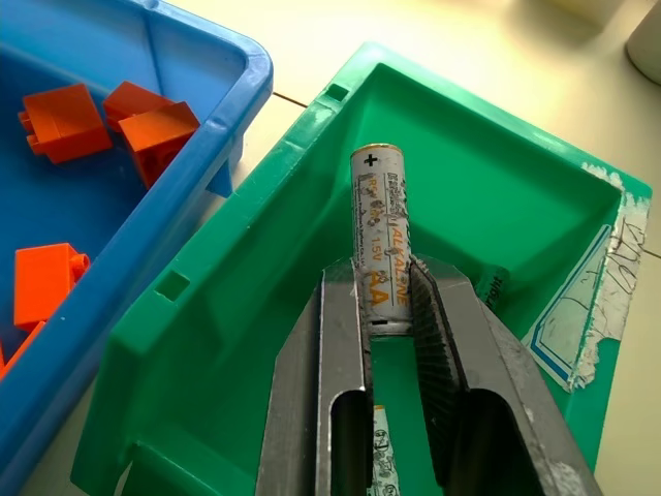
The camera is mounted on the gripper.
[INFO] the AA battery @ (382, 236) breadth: 0.014 meters
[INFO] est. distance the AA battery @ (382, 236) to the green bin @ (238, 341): 0.103 meters
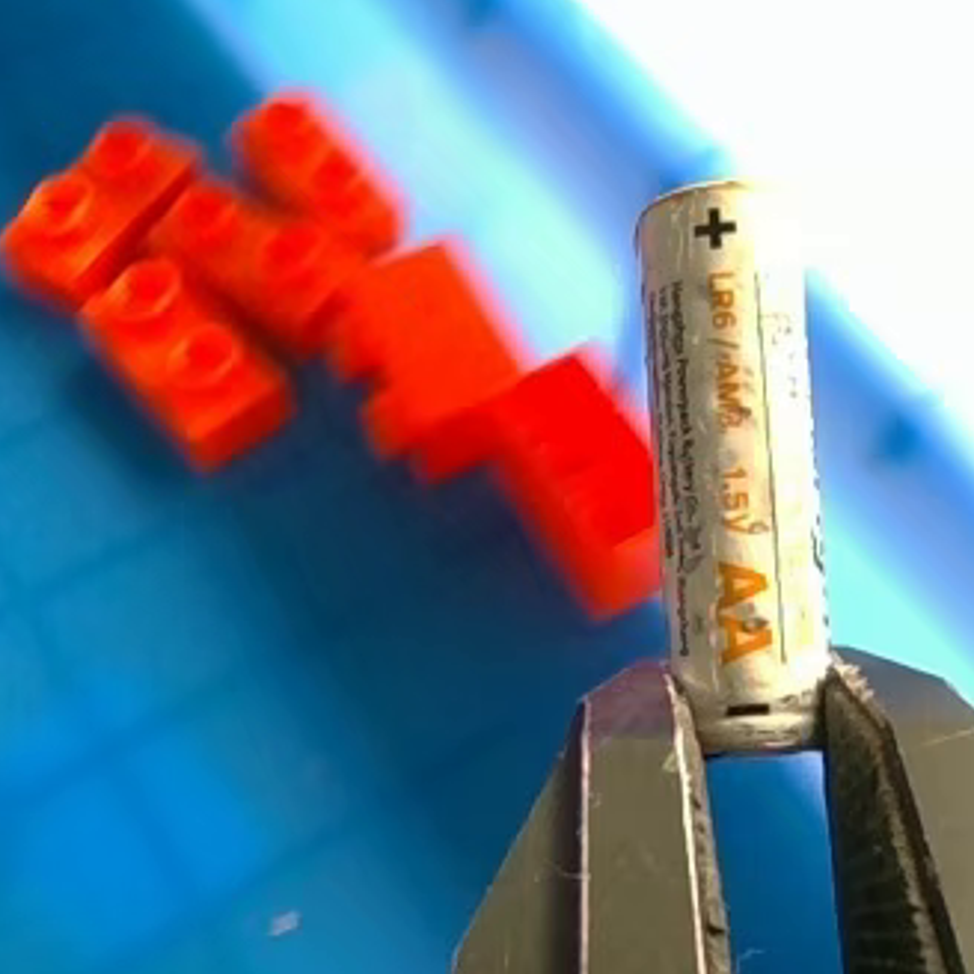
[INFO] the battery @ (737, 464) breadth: 0.013 meters
